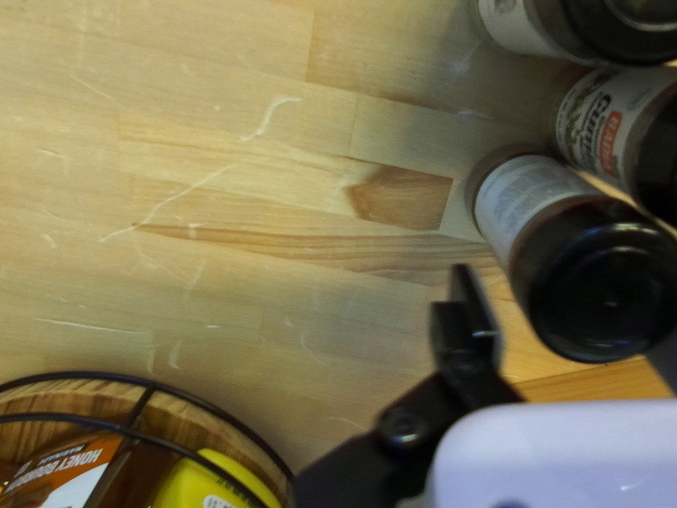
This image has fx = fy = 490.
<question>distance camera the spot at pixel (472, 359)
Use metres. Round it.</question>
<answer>About 0.11 m</answer>
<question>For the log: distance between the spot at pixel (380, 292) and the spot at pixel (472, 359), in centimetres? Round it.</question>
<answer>About 14 cm</answer>
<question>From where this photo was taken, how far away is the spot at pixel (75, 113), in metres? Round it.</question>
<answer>About 0.23 m</answer>
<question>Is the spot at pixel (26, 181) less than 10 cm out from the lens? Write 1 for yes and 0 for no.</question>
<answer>0</answer>
